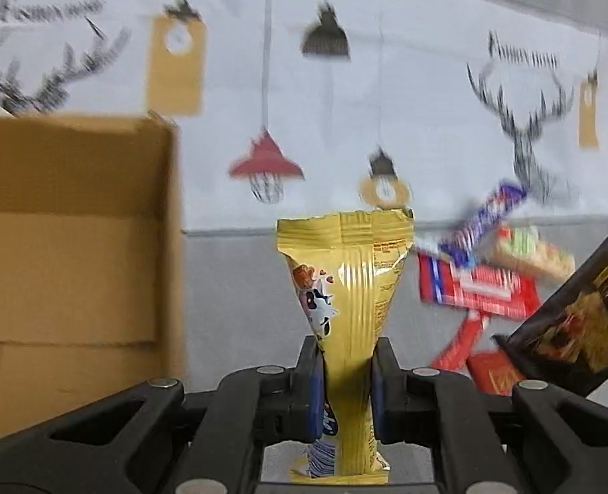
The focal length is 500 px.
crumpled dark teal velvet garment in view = no
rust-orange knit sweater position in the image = can't see any rust-orange knit sweater
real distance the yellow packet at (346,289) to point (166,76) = 0.430 m
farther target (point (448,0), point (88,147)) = point (448,0)
